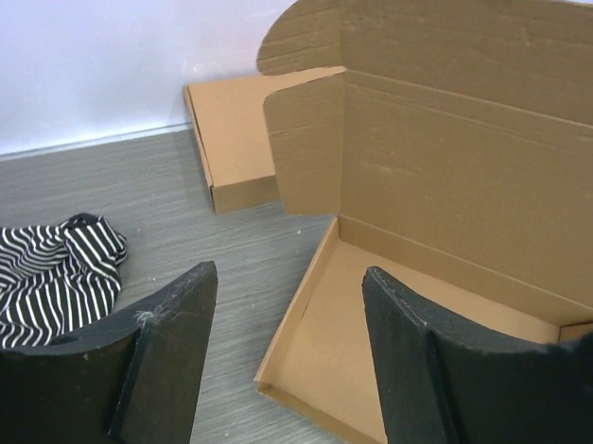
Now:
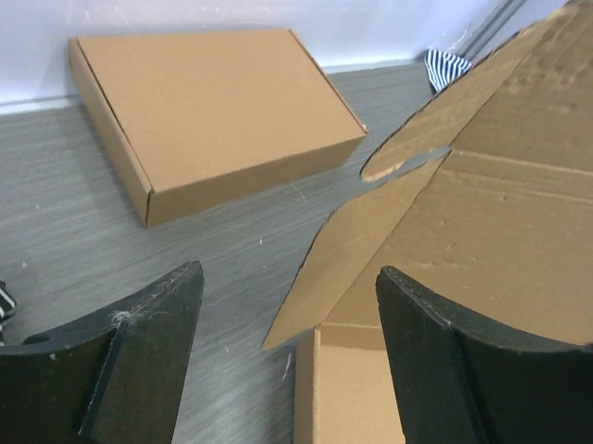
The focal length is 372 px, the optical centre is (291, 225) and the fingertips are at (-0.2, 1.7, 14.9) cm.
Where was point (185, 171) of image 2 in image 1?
[238, 173]
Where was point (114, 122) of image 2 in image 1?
[199, 139]
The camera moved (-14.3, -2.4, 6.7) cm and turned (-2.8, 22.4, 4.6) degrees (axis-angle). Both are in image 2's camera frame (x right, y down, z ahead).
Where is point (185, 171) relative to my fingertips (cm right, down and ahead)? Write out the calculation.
Match in image 1: (238, 173)
Lens distortion: small
With the camera's turn undone = (238, 173) rotated by (2.8, -22.4, -4.6) degrees = (65, 156)
Disparity in x = 65 − 185 = -120 px
Pixels from centre = 65 − 291 = -226 px
Depth = (focal length × move right − pixels from centre × move ahead) / disparity = (372 × (-14.3) − (-226) × 6.7) / (-120) = (-5319.6 − (-1514.2)) / (-120) = -3805.4 / (-120) = 31.7 cm
Right of the camera = (x − centre x) × depth / focal length = (185 − 291) × 31.7 / 372 = -9.0 cm
Down from the camera = (y − centre y) × depth / focal length = (171 − 225) × 31.7 / 372 = -4.6 cm
Offset = (right, down, depth) − fingertips = (-9.0, -4.6, 31.7) − (-0.2, 1.7, 14.9) = (-8.8, -6.3, 16.8) cm
Would the fingertips close on that exact spot? no
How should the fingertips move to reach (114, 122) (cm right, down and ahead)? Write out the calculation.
Match in image 1: (199, 139)
Lens distortion: small
With the camera's turn undone = (199, 139) rotated by (2.8, -22.4, -4.6) degrees = (5, 115)
Disparity in x = 5 − 114 = -109 px
Pixels from centre = 5 − 291 = -286 px
Depth = (focal length × move right − pixels from centre × move ahead) / disparity = (372 × (-14.3) − (-286) × 6.7) / (-109) = (-5319.6 − (-1916.2)) / (-109) = -3403.4 / (-109) = 31.2 cm
Right of the camera ≈ -15.0 cm
Down from the camera ≈ -8.8 cm
Offset = (right, down, depth) − fingertips = (-15.0, -8.8, 31.2) − (-0.2, 1.7, 14.9) = (-14.8, -10.5, 16.3) cm
Would the fingertips close on that exact spot? no
